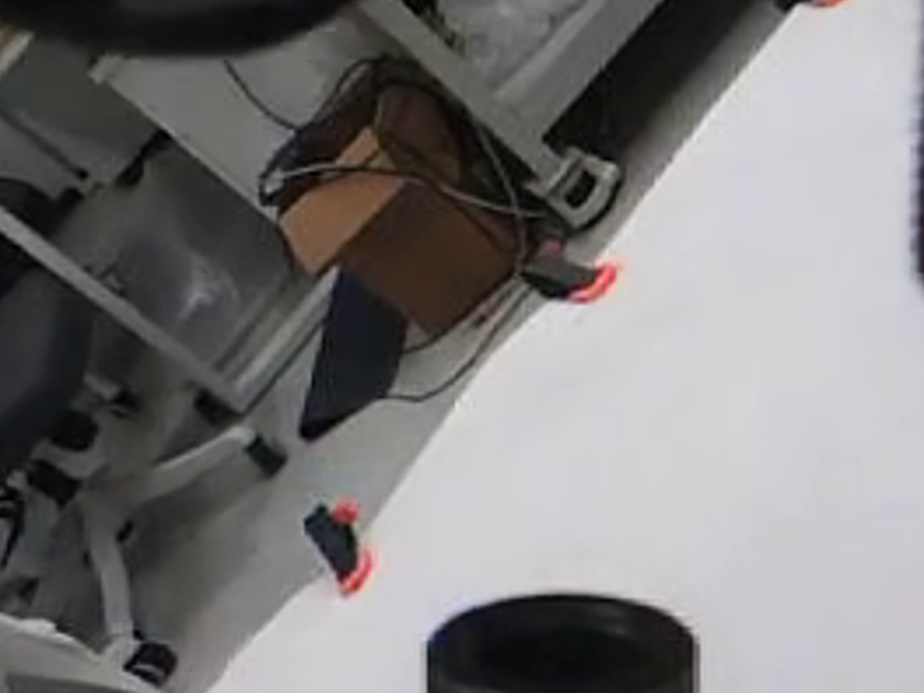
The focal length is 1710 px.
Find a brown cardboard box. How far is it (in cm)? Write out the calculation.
Pixel: (411, 243)
Endpoints: (337, 128), (450, 325)
Size in pixels = √((450 − 337)² + (325 − 128)²) = 227 px
Actual size ≈ 39.0 cm
Depth = focal length × actual size ÷ size in pixels = 1710 × 39.0 ÷ 227 = 293.8 cm
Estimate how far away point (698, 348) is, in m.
0.578
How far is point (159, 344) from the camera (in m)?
3.477
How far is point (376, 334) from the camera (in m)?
3.131
